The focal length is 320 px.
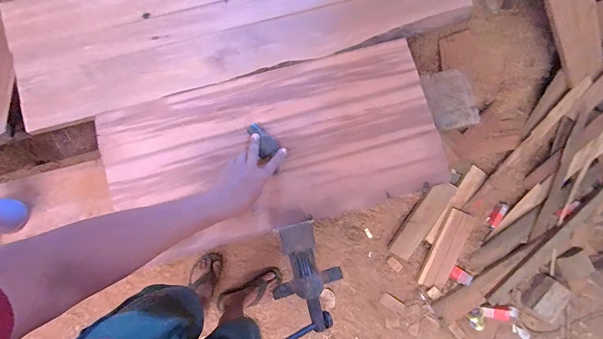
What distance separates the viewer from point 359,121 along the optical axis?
26.51 inches

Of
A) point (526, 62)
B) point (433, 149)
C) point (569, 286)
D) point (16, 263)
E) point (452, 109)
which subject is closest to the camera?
point (16, 263)

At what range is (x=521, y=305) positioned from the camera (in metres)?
1.496

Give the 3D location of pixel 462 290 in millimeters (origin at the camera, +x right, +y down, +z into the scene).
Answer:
(720, 546, 1451)

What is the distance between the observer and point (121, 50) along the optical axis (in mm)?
682

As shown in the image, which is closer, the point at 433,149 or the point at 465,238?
the point at 433,149

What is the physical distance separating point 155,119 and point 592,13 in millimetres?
1537

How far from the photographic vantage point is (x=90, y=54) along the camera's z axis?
0.682 m

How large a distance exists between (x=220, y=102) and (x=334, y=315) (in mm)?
1157

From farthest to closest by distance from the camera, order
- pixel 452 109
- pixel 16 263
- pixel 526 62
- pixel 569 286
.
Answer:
pixel 569 286
pixel 526 62
pixel 452 109
pixel 16 263

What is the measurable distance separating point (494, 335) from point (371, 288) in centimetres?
61.9

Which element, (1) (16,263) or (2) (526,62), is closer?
(1) (16,263)

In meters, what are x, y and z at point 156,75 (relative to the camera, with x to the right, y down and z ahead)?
(-0.301, -0.195, 0.673)

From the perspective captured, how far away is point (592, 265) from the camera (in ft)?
5.014

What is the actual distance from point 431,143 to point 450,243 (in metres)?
0.959

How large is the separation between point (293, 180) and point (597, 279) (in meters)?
1.774

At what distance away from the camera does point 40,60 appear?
68.1 cm

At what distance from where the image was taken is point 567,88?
130.0 cm

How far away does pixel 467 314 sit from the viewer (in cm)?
147.2

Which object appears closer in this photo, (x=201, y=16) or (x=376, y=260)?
(x=201, y=16)

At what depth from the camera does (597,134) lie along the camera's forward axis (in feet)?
4.417

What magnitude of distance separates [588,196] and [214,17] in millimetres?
1774

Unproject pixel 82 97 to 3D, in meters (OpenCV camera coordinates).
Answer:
(-0.451, -0.149, 0.667)
